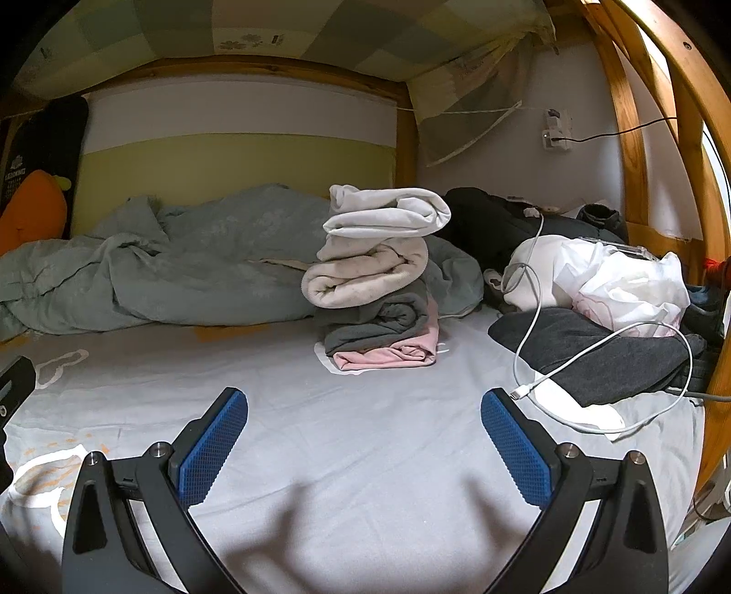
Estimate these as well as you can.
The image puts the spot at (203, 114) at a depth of 29.9 inches.
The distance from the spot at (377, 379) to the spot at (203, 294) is 13.8 inches.
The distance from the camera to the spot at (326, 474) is 6.7 inches.
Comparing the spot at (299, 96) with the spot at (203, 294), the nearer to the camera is the spot at (203, 294).
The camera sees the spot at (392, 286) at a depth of 13.7 inches.
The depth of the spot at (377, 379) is 11.7 inches.
